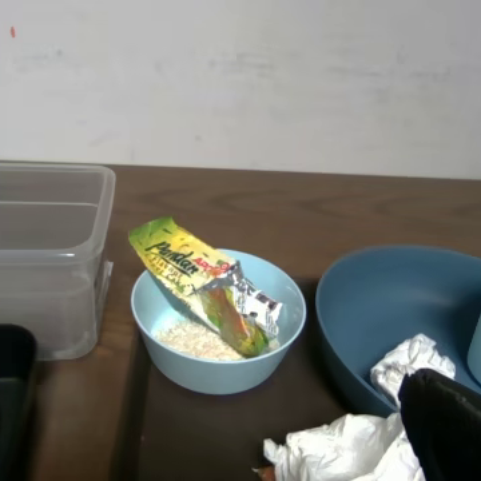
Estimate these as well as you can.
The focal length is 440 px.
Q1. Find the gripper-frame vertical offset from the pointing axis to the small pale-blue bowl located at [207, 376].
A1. 116 millimeters down.

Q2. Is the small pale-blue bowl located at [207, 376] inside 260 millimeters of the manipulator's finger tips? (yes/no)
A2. Yes.

